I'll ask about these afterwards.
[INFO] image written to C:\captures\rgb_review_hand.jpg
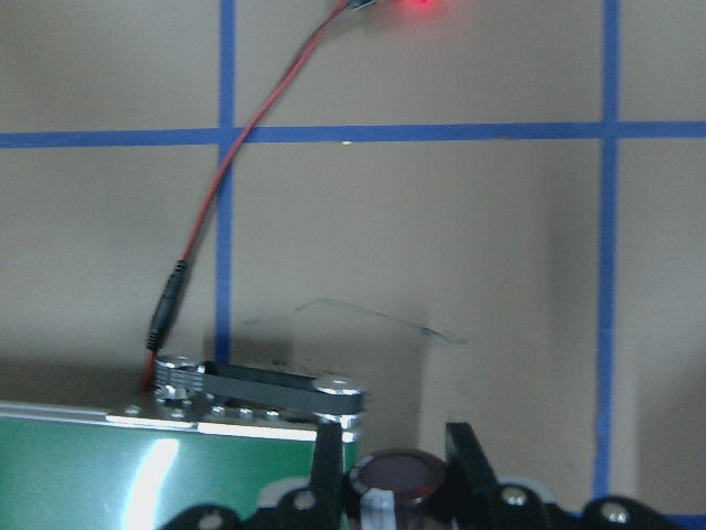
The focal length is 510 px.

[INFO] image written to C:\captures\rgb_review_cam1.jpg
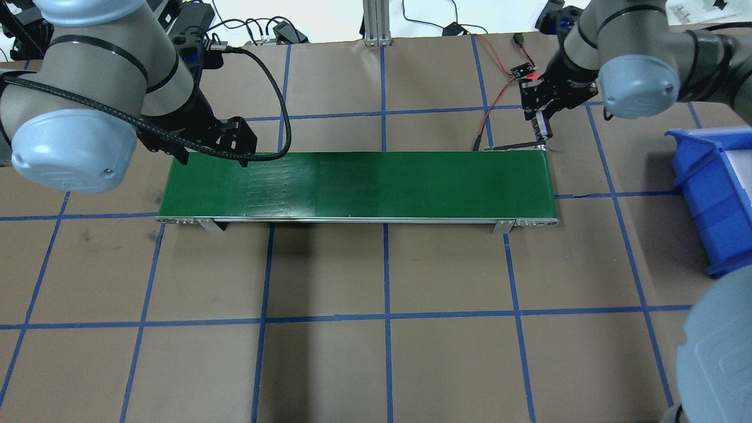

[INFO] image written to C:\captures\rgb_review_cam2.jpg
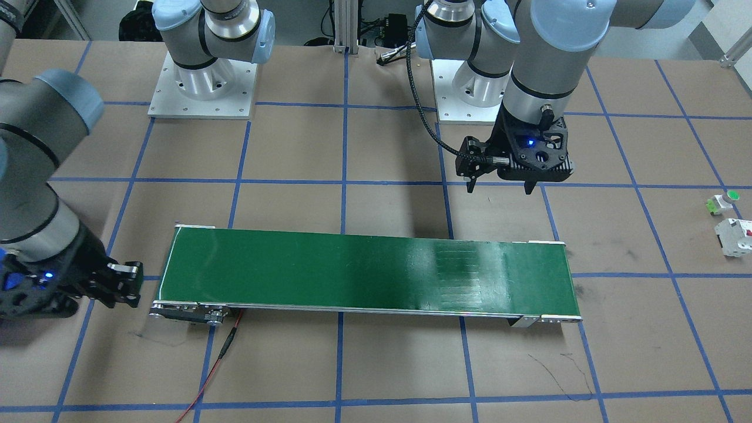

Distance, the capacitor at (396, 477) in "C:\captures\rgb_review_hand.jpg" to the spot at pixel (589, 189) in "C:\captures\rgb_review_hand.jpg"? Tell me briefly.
They're about 23 cm apart.
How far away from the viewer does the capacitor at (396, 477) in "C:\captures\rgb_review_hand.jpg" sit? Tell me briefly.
Somewhere near 14 cm.
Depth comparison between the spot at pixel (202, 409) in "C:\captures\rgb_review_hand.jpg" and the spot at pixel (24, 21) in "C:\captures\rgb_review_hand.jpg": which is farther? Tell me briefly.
That would be the spot at pixel (24, 21) in "C:\captures\rgb_review_hand.jpg".
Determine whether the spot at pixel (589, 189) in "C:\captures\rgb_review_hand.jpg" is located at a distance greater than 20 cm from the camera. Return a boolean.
true
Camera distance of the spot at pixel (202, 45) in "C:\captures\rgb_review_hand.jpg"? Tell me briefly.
The spot at pixel (202, 45) in "C:\captures\rgb_review_hand.jpg" sits about 31 cm away.
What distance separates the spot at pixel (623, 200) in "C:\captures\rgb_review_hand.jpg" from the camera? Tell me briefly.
About 30 cm.
